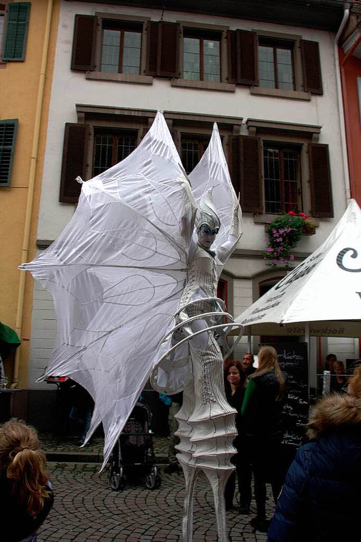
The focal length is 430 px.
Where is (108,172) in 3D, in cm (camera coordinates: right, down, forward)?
(-60, -81, 358)

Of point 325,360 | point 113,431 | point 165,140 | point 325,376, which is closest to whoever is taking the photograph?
point 113,431

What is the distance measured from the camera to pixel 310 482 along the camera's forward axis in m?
1.55

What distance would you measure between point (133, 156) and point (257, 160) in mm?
7238

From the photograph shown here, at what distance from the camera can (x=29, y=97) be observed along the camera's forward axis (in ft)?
32.5

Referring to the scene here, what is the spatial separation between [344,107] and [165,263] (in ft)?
30.6

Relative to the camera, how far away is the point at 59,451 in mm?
6637

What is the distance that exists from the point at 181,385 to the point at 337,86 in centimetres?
1015

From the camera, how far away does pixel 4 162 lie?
9.65 m

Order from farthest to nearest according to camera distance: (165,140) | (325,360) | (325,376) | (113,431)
(325,360), (325,376), (165,140), (113,431)

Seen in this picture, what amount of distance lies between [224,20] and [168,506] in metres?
11.0

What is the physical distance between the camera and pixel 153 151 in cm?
345

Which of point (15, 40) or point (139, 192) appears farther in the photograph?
point (15, 40)

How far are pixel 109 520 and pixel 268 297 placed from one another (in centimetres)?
375

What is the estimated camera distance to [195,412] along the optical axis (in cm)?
323

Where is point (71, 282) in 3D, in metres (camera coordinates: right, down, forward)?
(-0.88, 0.09, 3.48)

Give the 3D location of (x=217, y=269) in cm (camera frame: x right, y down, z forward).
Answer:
(32, -1, 377)

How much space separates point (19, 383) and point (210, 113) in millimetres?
7391

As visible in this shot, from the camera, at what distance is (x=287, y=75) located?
11.1 m

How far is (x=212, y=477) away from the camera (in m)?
3.07

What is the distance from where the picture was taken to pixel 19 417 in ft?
27.6

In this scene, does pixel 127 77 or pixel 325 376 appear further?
pixel 127 77

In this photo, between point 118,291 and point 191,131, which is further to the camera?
point 191,131
